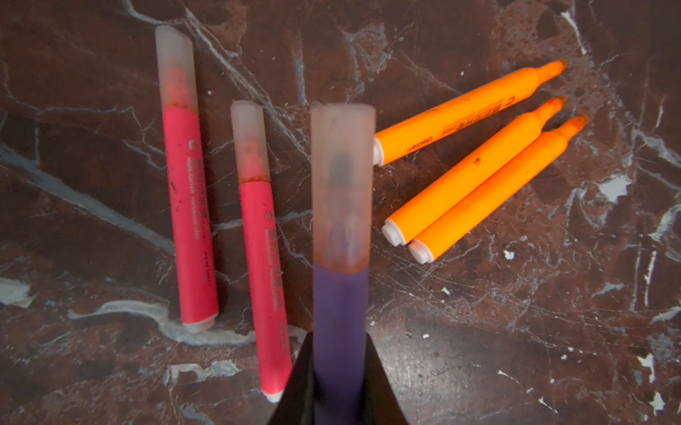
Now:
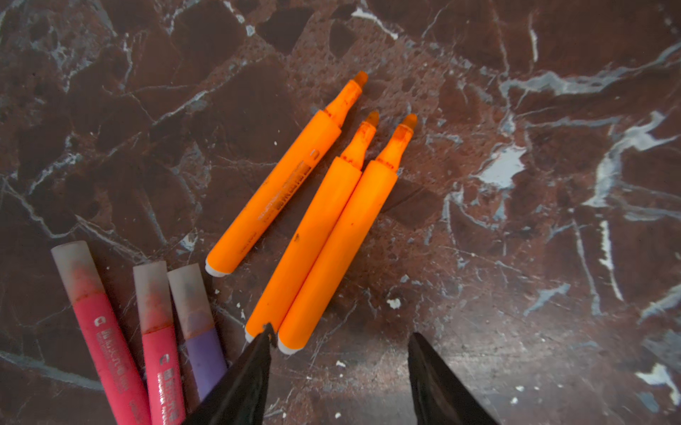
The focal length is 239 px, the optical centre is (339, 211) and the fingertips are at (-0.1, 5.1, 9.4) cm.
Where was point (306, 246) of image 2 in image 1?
[481, 170]
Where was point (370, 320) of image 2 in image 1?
[485, 261]
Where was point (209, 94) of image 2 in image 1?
out of view
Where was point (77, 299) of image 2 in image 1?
[172, 104]
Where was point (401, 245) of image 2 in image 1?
[531, 211]
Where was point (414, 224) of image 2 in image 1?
[546, 199]
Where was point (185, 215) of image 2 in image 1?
[341, 87]
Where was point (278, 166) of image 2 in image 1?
[480, 92]
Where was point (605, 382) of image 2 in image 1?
[620, 358]
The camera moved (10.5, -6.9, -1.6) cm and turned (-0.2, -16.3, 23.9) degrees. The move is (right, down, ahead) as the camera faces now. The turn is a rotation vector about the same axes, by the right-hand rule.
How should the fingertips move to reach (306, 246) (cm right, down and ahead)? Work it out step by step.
Match in image 1: (481, 170)
Lens distortion: small
With the camera's turn undone = (481, 170) rotated by (0.2, 16.3, -23.9) degrees = (553, 76)
Shift in x = 553 - 306 = 247 px
Pixels from centre = 553 - 339 = 214 px
Depth = (focal length · move right - pixels from centre · move ahead) / shift = (239 · 10.5 - 214 · (-1.6)) / 247 = (2509.5 - (-342.4)) / 247 = 2851.9 / 247 = 11.5 cm
Right of the camera = (x - centre x) · depth / focal length = (306 - 339) · 11.5 / 239 = -1.6 cm
Down from the camera = (y - centre y) · depth / focal length = (246 - 211) · 11.5 / 239 = 1.7 cm
From the fingertips = (right, down, depth) - fingertips = (-1.6, 1.7, 11.5) - (-0.1, 5.1, 9.4) = (-1.5, -3.4, 2.1) cm
Between the fingers? no
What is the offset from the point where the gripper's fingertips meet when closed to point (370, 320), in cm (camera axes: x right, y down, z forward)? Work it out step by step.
Match in image 1: (485, 261)
Lens distortion: small
With the camera's turn undone = (485, 261) rotated by (0.2, 16.3, -23.9) degrees = (611, 176)
Shift in x = 611 - 370 = 241 px
Pixels from centre = 611 - 339 = 272 px
Depth = (focal length · move right - pixels from centre · move ahead) / shift = (239 · 10.5 - 272 · (-1.6)) / 241 = (2509.5 - (-435.2)) / 241 = 2944.7 / 241 = 12.2 cm
Right of the camera ≈ 1.6 cm
Down from the camera ≈ 5.2 cm
From the fingertips = (right, down, depth) - fingertips = (1.6, 5.2, 12.2) - (-0.1, 5.1, 9.4) = (1.7, 0.1, 2.8) cm
Between the fingers? no
